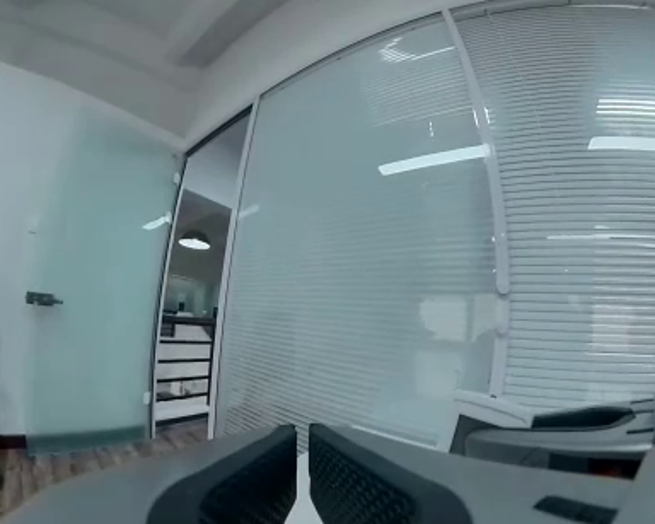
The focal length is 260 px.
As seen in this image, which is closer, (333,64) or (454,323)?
(454,323)

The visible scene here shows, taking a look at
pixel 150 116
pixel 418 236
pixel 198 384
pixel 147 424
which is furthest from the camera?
pixel 198 384

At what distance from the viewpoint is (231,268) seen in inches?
47.61

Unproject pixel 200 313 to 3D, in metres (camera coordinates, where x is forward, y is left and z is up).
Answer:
(2.087, 1.129, -0.442)

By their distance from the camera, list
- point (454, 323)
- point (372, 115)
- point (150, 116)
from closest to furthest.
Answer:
point (454, 323) → point (372, 115) → point (150, 116)

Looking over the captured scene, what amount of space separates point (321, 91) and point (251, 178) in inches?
21.36

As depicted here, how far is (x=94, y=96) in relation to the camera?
4.506 ft

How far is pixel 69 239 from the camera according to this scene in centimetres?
122.1

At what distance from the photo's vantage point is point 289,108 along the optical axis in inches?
48.71

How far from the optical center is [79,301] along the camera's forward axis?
124.7 centimetres

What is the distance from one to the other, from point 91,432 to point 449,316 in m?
2.310

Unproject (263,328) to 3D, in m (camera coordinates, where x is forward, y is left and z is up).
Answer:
(1.012, 0.262, -0.273)

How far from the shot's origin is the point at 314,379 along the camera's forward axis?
0.836 meters

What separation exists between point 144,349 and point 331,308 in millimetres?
1668

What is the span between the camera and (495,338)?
574mm

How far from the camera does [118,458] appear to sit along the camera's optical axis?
112.5 cm

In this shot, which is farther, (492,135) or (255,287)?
(255,287)

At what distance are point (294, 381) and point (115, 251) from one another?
159.9 centimetres

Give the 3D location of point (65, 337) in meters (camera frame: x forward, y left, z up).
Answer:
(1.139, 1.697, -0.443)

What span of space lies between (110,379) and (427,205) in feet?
7.163

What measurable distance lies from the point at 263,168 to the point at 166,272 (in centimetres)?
121.7

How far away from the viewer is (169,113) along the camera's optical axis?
192.2 cm

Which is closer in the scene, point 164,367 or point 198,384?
point 164,367
